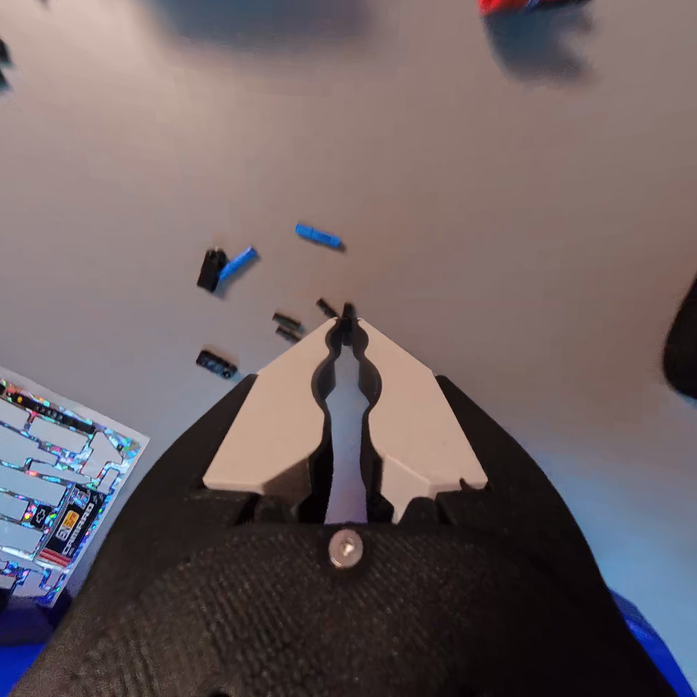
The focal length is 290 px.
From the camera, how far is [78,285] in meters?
0.163

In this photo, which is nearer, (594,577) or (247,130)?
(594,577)

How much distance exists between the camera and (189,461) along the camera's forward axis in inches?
2.70

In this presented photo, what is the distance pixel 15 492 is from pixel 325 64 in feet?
1.069

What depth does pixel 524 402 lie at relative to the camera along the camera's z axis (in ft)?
0.646

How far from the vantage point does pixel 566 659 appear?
3.9 centimetres

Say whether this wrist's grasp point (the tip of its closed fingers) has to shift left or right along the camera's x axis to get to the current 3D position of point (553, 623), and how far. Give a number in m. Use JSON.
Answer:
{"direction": "right", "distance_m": 0.030}

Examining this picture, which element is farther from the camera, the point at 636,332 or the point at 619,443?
the point at 619,443

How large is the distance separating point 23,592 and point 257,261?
33.0 cm

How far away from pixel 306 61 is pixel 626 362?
0.249m

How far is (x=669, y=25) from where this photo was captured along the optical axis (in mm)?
131

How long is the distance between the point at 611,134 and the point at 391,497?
0.201 meters

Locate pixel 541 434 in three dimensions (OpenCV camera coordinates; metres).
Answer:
(0.136, 0.061, 0.206)

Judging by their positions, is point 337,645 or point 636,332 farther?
point 636,332

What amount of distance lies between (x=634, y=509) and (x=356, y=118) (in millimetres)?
338

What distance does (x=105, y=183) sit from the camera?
14.7 centimetres

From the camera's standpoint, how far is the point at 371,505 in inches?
8.65

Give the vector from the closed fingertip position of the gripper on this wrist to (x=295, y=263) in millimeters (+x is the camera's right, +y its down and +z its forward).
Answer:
(-29, -33, 10)

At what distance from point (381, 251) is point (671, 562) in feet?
1.196

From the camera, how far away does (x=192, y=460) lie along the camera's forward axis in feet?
0.225

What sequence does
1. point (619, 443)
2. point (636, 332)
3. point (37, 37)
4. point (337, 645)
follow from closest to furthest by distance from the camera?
point (337, 645), point (37, 37), point (636, 332), point (619, 443)

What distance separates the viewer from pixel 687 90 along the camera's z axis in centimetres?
14.0

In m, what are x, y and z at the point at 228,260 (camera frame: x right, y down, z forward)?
(-0.066, -0.048, 0.161)

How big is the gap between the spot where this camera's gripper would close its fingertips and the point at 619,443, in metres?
0.219

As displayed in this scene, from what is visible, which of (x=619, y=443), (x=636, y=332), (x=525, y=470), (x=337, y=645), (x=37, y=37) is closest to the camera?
(x=337, y=645)

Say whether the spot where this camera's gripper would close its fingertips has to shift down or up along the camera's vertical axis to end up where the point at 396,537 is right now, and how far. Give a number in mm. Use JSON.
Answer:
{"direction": "down", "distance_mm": 48}

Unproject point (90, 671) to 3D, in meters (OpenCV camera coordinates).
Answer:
(-0.033, 0.042, 0.038)
